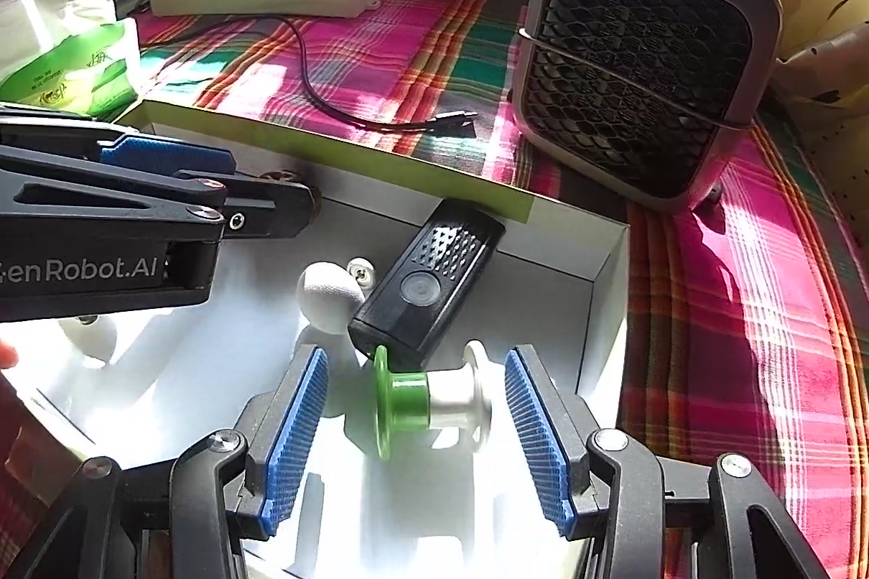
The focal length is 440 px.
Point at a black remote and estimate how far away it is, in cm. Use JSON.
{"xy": [424, 289], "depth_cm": 14.2}
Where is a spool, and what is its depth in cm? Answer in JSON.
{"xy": [413, 402], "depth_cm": 11.3}
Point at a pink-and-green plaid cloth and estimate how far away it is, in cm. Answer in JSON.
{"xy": [756, 344], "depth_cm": 15.4}
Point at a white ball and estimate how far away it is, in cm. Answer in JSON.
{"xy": [329, 295], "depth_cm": 14.0}
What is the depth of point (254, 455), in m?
0.071
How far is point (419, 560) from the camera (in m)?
0.105
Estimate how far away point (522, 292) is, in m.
0.167
